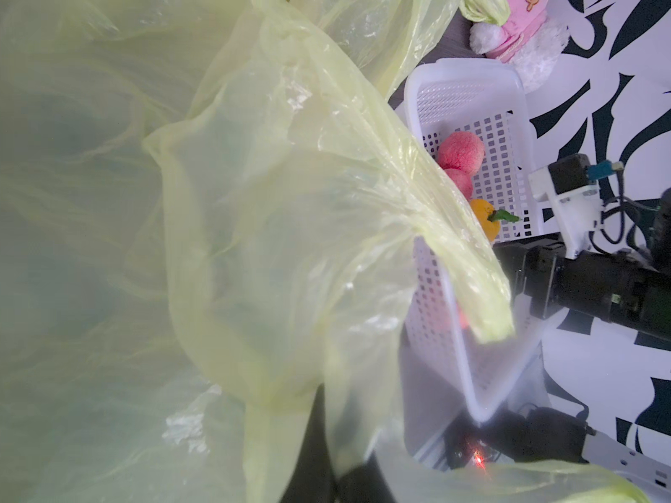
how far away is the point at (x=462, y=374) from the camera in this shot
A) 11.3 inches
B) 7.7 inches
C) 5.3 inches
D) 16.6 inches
A

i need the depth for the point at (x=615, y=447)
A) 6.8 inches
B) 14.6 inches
B

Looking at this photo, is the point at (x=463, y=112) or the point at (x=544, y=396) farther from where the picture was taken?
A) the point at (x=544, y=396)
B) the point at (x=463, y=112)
A

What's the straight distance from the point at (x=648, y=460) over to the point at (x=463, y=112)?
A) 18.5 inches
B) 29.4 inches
A

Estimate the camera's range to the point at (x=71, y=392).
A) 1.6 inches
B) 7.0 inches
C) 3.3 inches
B

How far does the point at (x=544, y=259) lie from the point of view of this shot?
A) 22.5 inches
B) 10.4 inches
B

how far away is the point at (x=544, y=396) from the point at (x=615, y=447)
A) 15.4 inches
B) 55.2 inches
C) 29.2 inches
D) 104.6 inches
A

